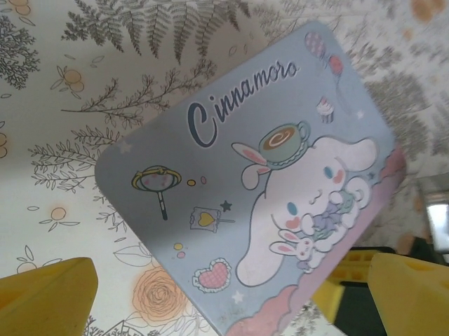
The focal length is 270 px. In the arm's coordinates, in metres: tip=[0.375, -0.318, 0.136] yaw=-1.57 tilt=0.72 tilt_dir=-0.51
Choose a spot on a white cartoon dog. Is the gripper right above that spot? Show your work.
White cartoon dog: at (298, 192)
Going straight down, the gripper lands at: (198, 252)
Gap right in the image ≈ 0.059 m
Gap up in the image ≈ 0.029 m
Image right, in the arm's axes = (cos(yaw), sin(yaw)) = (cos(-1.57), sin(-1.57)) = (0.001, -1.000)
Image up, in the arm's axes = (-sin(yaw), cos(yaw)) = (1.000, 0.001)
Move = gap right × image right + gap up × image up = 0.059 × (0.001, -1.000) + 0.029 × (1.000, 0.001) = (0.029, -0.059) m
New position = tip + move = (0.375, -0.318) + (0.029, -0.059) = (0.404, -0.377) m
Distance to move = √(0.029² + (-0.059)²) = 0.066 m
Lined up (within 0.02 m)? 0.066 ≥ 0.02, so no
